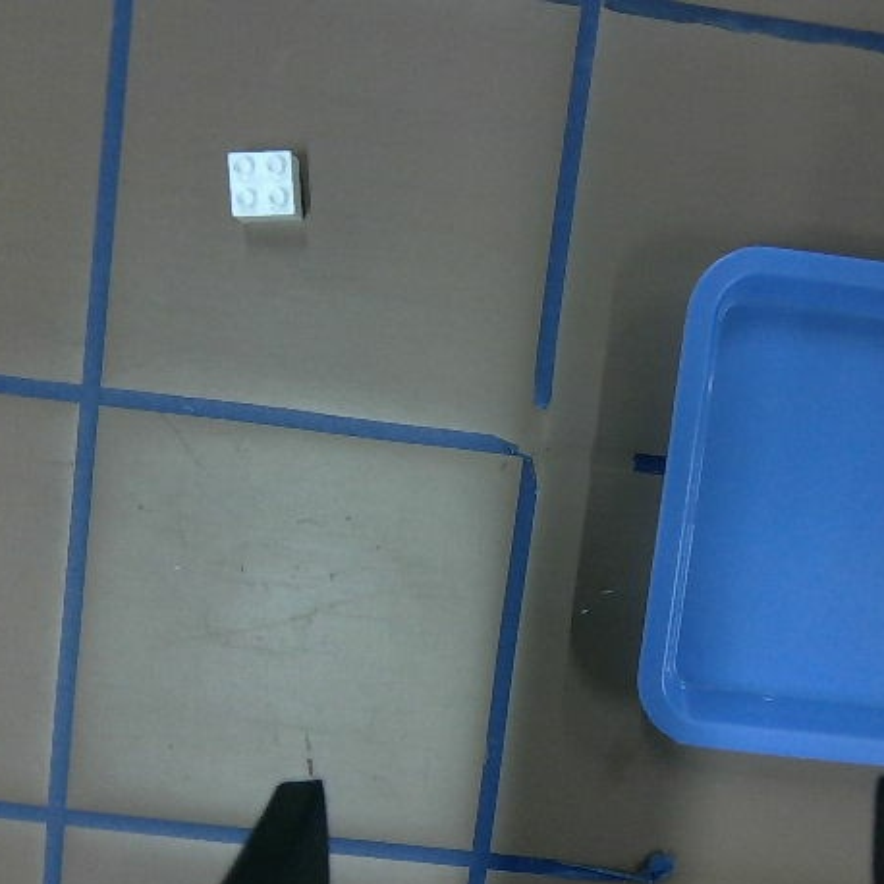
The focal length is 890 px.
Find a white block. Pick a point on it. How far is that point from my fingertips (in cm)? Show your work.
Where the fingertips would meet: pixel (605, 788), depth ≈ 16.0 cm
White block: pixel (263, 178), depth ≈ 46.4 cm
Forward = object depth - fingertip depth = 46.4 - 16.0 = 30.4 cm
Right of the fingertips ≈ -15.4 cm
Down from the fingertips ≈ -20.7 cm
Total distance = √(forward² + right² + down²) = √(30.4² + (-15.4)² + (-20.7)²) = 39.9 cm
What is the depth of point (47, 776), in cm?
50.2
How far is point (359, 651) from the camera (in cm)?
50.1
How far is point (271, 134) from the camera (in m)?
0.473
